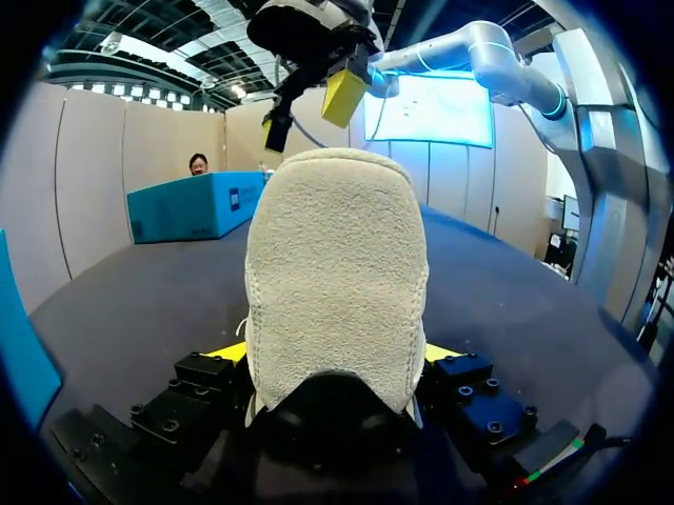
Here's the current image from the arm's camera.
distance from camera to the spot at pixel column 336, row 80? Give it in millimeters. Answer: About 117 mm
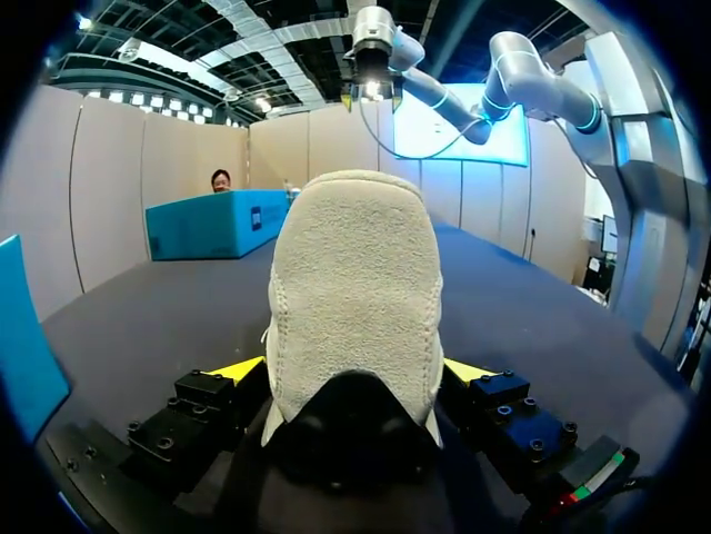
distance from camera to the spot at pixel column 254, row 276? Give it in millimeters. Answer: About 347 mm
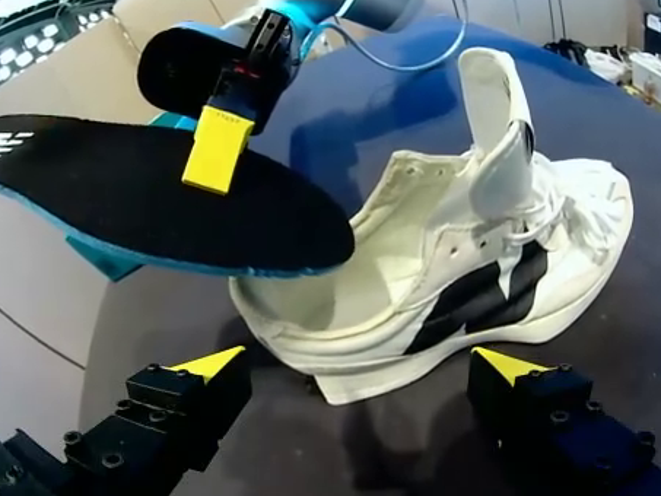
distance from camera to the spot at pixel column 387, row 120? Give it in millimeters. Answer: About 418 mm
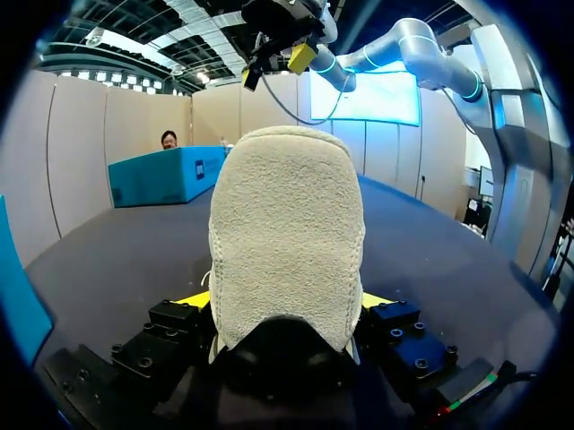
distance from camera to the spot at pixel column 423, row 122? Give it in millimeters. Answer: About 1723 mm
